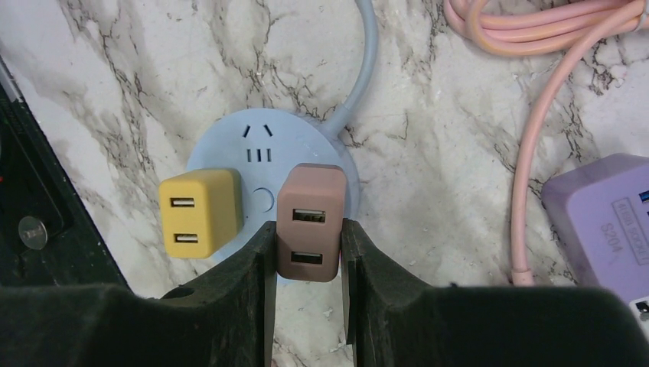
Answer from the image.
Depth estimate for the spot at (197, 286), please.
approx. 72 millimeters
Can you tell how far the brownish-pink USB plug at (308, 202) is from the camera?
approx. 125 millimeters
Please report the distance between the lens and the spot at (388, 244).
approx. 215 millimeters
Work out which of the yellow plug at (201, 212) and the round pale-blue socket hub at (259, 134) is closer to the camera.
the yellow plug
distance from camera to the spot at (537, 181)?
approx. 188 millimeters
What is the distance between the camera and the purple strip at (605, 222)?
approx. 157 millimeters
